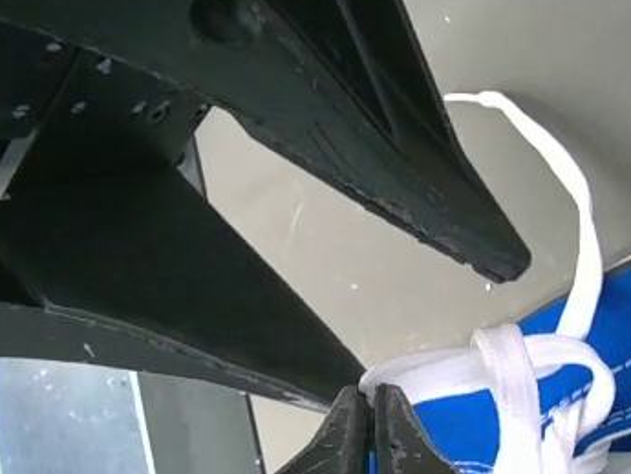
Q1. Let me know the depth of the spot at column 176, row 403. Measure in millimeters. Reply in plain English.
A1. From the lens, the spot at column 176, row 403 is about 436 millimetres away.

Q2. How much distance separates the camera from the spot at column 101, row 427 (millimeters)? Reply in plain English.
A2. The estimated depth of the spot at column 101, row 427 from the camera is 525 millimetres.

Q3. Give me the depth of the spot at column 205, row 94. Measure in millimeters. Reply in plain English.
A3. The photo places the spot at column 205, row 94 at a depth of 109 millimetres.

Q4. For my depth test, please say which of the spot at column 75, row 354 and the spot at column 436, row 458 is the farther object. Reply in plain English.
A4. Out of the spot at column 75, row 354 and the spot at column 436, row 458, the one further from the camera is the spot at column 75, row 354.

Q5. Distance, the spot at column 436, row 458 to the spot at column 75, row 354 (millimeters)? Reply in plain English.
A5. The actual distance between the spot at column 436, row 458 and the spot at column 75, row 354 is close to 77 millimetres.

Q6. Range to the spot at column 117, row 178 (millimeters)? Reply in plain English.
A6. The range from the camera to the spot at column 117, row 178 is 170 millimetres.

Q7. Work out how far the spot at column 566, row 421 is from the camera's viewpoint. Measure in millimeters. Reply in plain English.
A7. Along the camera's viewing axis, the spot at column 566, row 421 is 155 millimetres out.

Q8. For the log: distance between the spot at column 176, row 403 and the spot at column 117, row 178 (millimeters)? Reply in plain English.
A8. The direct distance between the spot at column 176, row 403 and the spot at column 117, row 178 works out to 292 millimetres.

